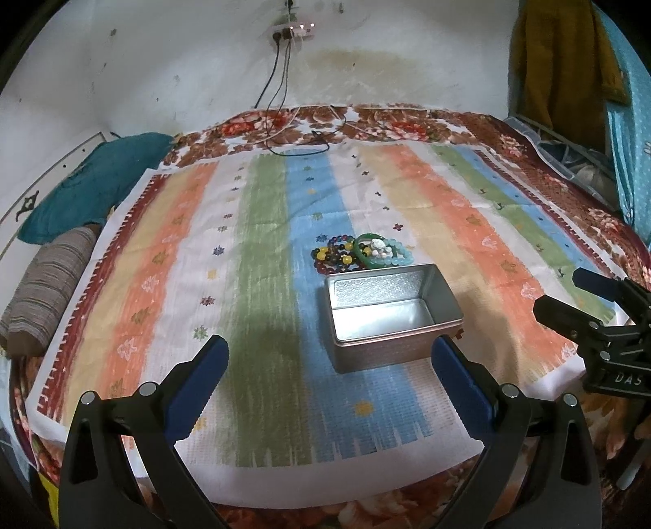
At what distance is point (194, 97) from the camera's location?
0.77 meters

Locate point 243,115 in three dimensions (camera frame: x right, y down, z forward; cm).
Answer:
(-36.7, -64.7, 87.0)

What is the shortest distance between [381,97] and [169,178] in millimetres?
921

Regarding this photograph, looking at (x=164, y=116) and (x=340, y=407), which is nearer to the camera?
(x=340, y=407)

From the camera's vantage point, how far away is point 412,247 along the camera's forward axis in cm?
41.0

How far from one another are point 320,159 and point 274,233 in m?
0.34

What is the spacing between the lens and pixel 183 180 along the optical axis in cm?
63.8

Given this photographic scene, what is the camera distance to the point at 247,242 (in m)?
0.43

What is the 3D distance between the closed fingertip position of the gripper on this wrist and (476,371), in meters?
0.08

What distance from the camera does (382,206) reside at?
496 mm

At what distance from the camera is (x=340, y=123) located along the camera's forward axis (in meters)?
0.85

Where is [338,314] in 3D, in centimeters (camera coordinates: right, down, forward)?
(1.1, 5.9, 32.0)

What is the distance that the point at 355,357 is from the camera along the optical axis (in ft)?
0.81

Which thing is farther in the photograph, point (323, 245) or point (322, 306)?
point (323, 245)

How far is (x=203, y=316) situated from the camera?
0.31 metres

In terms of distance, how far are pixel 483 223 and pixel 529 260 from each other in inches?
5.28

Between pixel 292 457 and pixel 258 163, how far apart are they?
2.311 ft

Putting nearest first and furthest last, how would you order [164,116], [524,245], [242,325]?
1. [242,325]
2. [524,245]
3. [164,116]

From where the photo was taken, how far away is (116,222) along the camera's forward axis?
494 millimetres

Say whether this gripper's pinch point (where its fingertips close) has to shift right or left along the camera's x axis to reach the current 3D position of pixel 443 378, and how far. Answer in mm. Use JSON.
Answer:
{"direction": "right", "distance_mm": 50}

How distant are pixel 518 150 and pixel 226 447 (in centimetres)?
138.0

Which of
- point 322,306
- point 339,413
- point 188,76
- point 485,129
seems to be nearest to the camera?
point 339,413

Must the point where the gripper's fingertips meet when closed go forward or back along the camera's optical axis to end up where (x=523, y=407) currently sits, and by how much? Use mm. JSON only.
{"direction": "back", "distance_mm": 78}

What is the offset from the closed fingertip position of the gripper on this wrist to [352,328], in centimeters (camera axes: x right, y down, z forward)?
(2.9, 4.0, 17.5)

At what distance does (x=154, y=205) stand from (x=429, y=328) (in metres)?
0.70

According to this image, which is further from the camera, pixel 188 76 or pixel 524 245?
pixel 188 76

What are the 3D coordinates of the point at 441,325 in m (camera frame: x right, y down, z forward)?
(0.115, 0.058, 0.235)
